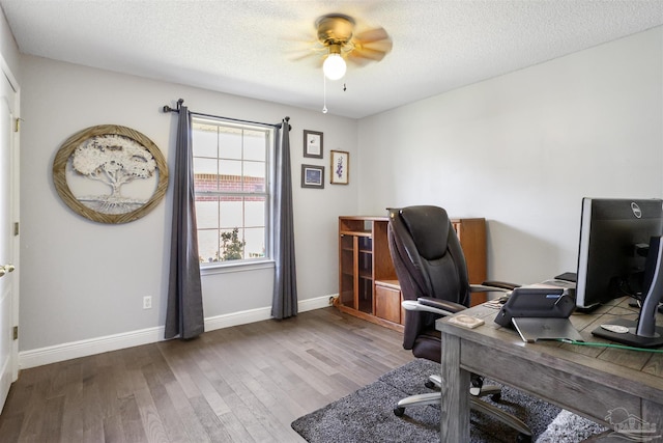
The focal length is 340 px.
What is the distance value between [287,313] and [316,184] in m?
1.58

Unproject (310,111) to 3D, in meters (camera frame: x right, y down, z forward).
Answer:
(-0.26, -1.35, 4.12)

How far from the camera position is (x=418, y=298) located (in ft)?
6.02

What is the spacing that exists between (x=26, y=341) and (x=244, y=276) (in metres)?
1.80

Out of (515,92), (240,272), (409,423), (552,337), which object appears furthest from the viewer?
(240,272)

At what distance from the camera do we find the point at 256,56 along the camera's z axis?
265 centimetres

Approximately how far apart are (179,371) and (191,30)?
2.44 m

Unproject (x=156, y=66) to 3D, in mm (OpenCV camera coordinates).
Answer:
(-1465, -1296, 2822)

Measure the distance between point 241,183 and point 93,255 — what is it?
1.51 metres

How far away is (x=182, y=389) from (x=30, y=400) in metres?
0.92

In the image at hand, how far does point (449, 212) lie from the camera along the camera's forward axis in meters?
3.50

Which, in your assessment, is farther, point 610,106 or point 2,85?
point 610,106

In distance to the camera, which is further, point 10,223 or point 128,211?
point 128,211

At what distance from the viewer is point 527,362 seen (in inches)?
40.2

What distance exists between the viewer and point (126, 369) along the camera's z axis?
2576 millimetres

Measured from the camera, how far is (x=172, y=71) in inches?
115

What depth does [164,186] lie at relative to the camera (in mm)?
3111

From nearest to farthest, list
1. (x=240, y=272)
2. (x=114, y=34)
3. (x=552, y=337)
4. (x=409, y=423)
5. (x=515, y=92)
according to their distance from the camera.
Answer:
(x=552, y=337)
(x=409, y=423)
(x=114, y=34)
(x=515, y=92)
(x=240, y=272)

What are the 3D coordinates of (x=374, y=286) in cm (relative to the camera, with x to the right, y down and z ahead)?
(46, 70, 362)

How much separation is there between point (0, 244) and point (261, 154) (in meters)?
2.35

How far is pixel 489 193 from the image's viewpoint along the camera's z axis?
3.17 meters

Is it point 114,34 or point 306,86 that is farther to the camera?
point 306,86

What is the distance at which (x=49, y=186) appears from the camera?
2684 millimetres
